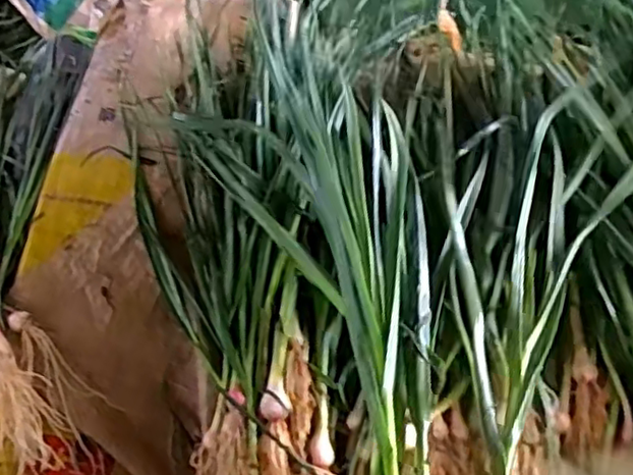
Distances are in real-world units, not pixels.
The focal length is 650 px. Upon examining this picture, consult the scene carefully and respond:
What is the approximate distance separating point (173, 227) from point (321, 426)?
0.672 feet

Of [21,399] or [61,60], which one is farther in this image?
[61,60]

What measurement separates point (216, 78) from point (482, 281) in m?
0.30

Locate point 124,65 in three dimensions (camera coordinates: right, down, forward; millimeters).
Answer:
(-194, -173, 640)

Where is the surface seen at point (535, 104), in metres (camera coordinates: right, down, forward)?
(0.171, -0.105, 0.536)

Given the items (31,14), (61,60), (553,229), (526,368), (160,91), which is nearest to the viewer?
(526,368)

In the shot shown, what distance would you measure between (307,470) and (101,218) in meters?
0.28

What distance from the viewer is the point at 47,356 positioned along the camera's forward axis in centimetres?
49.2

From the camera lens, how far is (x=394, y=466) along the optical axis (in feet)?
1.03

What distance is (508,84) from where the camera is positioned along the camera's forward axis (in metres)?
0.56

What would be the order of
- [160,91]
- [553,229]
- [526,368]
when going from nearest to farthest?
1. [526,368]
2. [553,229]
3. [160,91]

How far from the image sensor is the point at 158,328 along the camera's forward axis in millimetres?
526

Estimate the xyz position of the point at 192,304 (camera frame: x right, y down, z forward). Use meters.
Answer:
(-0.098, 0.052, 0.507)

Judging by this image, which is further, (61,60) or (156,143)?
(61,60)

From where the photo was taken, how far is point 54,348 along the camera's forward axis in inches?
19.62

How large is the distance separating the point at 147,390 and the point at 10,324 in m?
0.12

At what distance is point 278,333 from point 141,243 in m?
0.17

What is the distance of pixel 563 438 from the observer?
1.495 feet

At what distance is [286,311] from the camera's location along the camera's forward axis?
1.505ft

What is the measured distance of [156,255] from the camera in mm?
541

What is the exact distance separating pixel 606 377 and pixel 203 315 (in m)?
0.28

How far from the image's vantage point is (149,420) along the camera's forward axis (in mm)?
497

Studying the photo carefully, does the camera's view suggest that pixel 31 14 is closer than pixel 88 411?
No
